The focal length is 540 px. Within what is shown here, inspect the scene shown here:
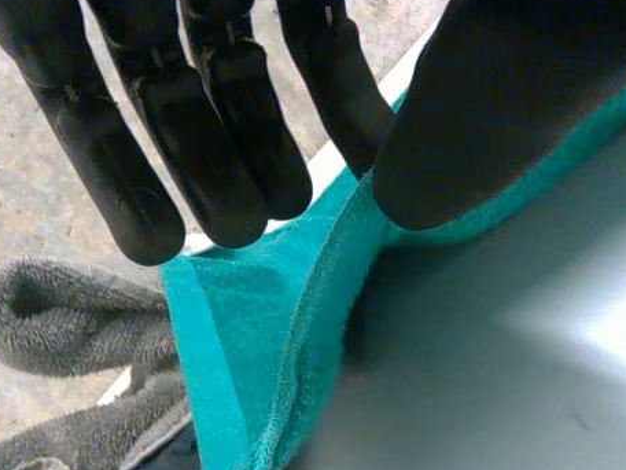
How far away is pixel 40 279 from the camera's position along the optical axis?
0.245m

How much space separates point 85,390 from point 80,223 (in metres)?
0.192

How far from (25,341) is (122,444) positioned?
7.4cm

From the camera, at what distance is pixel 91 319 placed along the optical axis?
263mm

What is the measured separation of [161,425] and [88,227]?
398 mm

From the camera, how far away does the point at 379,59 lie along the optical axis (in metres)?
0.698

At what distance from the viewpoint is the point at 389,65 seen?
2.309ft

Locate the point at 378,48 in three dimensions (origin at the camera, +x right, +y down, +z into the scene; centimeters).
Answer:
(8.3, -23.8, 69.8)

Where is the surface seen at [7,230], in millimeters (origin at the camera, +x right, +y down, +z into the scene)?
(-327, -5, 561)

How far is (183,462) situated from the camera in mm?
220

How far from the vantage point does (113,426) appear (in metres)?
0.269

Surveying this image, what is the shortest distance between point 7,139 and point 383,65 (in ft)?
1.485

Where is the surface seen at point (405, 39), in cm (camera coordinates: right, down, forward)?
(12.0, -25.4, 71.0)

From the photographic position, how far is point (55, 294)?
0.250m

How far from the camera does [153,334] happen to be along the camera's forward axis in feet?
0.910

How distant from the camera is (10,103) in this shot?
0.554m
